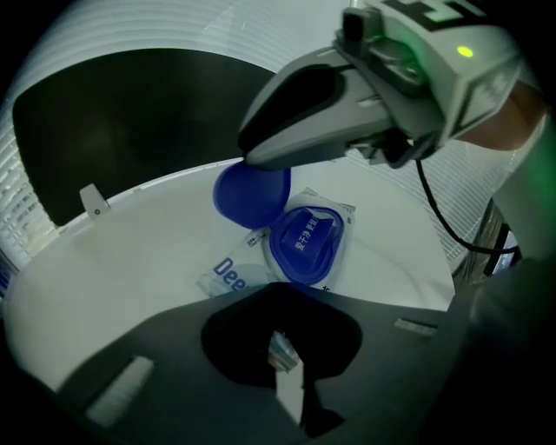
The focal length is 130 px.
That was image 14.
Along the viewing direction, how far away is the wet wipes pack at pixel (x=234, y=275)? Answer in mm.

Around 116 millimetres

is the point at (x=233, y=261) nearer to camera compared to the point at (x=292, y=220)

Yes

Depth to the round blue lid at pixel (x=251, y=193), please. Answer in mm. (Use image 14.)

Around 121 millimetres

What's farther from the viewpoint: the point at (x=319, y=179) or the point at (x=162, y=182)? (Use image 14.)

The point at (x=319, y=179)

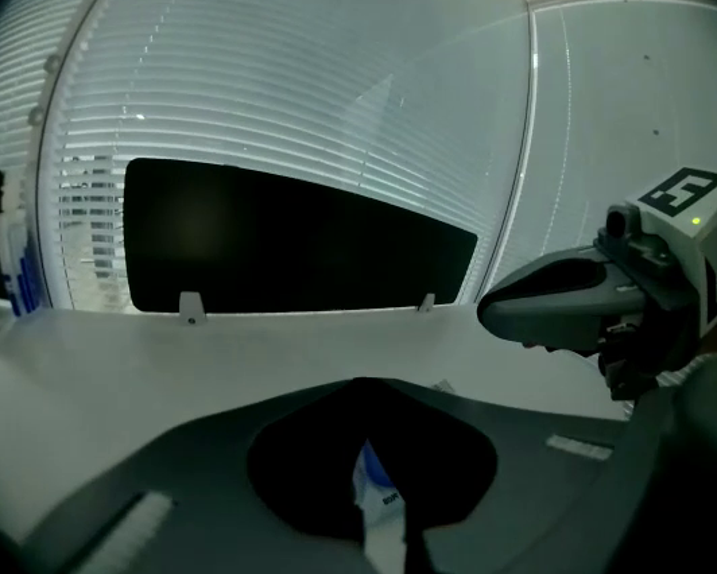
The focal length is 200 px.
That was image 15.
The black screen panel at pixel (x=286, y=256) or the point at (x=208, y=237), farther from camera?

The black screen panel at pixel (x=286, y=256)

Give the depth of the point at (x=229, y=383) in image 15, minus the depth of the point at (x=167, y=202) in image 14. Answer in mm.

36 millimetres

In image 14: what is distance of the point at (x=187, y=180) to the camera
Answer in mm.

Around 240 millimetres

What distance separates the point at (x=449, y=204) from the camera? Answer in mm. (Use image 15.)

Around 479 millimetres

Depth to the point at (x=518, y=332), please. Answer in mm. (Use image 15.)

Around 93 millimetres

